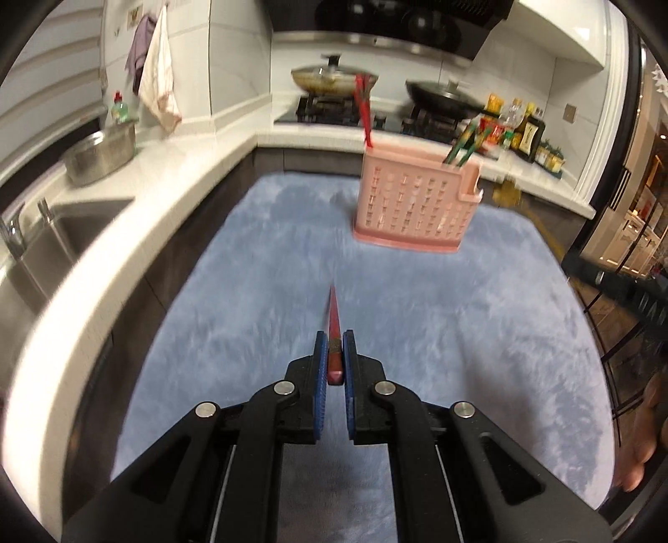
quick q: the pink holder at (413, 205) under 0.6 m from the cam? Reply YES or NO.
YES
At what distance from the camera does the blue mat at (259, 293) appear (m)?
0.318 m
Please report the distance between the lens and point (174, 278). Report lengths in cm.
39.1 cm
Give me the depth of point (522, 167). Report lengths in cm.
74.5 cm
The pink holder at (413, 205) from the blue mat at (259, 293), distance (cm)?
24.4 cm
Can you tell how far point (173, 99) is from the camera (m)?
0.517 m
